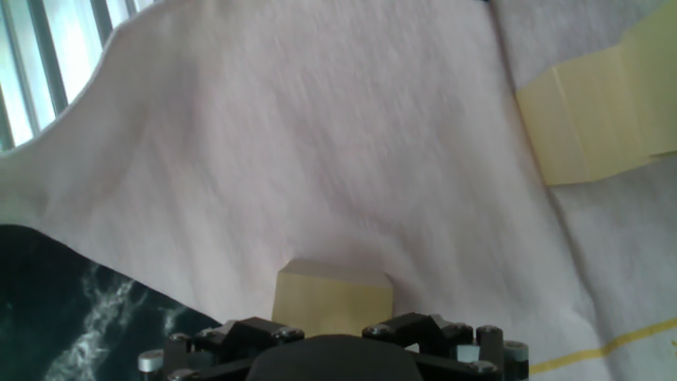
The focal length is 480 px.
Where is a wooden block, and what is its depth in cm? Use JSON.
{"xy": [332, 297], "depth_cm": 23.5}
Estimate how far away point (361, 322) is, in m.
0.233
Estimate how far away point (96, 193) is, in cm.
29.8
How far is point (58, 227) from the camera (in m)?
0.298
